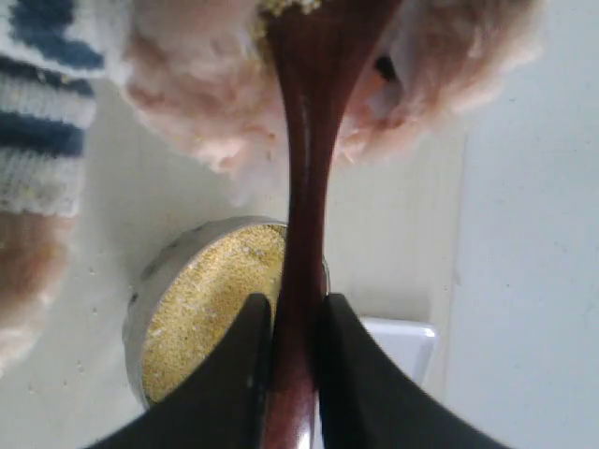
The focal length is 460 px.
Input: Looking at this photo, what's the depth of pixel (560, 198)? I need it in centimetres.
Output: 46.7 cm
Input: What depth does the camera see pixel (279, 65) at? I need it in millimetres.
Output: 99 mm
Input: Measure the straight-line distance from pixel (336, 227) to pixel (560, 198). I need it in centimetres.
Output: 23.6 cm
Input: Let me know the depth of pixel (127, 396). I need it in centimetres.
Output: 30.6 cm
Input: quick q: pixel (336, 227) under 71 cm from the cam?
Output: Yes
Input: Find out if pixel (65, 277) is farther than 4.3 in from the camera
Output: Yes
